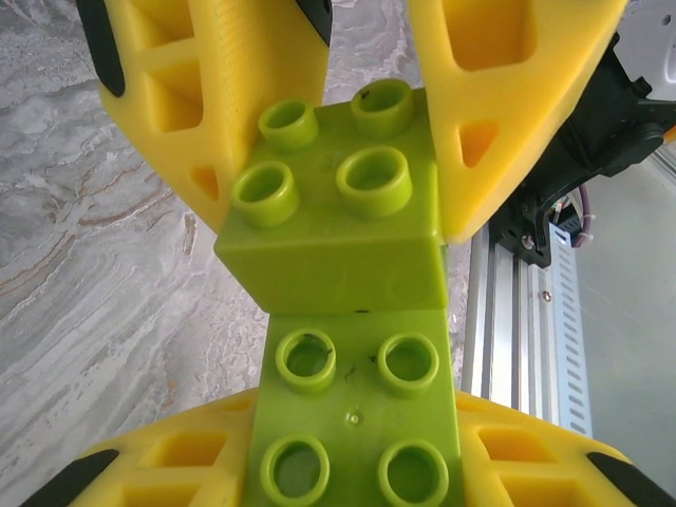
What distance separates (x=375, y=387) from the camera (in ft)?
0.212

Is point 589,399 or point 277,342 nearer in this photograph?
point 277,342

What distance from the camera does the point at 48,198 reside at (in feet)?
0.625

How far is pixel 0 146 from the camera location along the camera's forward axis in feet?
0.620

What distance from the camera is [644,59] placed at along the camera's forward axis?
0.282m

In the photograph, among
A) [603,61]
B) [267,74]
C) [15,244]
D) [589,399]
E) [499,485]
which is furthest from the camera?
[589,399]

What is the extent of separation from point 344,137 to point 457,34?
21 mm

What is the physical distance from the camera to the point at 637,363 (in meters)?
0.405

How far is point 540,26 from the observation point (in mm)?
50

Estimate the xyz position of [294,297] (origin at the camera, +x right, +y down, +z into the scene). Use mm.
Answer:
(-8, 7, 67)

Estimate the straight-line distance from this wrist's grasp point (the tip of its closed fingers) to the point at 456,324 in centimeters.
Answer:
21.8

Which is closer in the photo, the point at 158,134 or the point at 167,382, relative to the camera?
the point at 158,134

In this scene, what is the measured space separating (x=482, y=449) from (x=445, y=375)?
0.013m

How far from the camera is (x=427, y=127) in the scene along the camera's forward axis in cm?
6.1

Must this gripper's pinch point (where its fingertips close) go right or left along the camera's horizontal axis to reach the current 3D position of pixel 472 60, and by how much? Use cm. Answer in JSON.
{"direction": "right", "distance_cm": 1.7}

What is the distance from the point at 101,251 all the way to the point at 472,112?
0.191 metres

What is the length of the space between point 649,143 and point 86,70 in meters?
0.383

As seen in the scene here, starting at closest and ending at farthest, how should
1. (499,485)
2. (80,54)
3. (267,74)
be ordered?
(499,485)
(267,74)
(80,54)

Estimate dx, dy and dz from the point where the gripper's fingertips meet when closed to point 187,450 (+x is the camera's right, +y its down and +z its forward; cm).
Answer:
(-2.8, -0.1, -2.2)

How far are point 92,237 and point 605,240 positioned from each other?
0.514 meters

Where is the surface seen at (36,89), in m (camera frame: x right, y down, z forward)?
(-0.156, -0.084, 0.208)

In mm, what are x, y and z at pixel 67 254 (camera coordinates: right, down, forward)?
(-124, 0, 185)

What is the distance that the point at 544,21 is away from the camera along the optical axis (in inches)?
1.95

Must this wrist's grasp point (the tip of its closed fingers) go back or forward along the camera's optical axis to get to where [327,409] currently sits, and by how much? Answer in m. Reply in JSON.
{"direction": "back", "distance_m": 0.029}

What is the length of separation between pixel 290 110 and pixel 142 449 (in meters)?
0.059

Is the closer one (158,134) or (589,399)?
(158,134)

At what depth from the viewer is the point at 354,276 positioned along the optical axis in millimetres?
61
